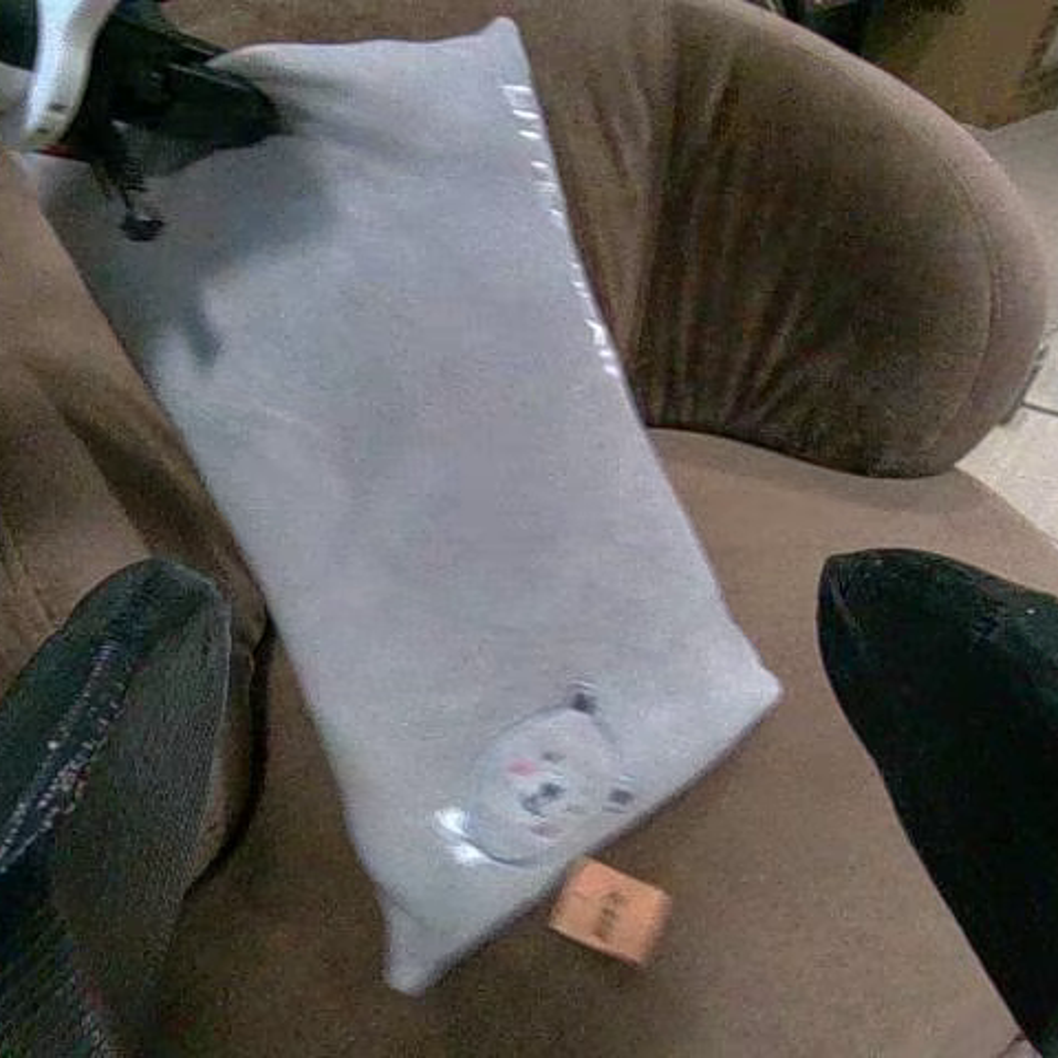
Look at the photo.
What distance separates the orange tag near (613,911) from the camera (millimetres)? around 450 millimetres
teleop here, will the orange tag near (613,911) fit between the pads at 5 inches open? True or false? true
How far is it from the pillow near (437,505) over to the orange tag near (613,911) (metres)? around 0.224 metres
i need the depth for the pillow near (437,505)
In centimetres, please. around 44.9 centimetres
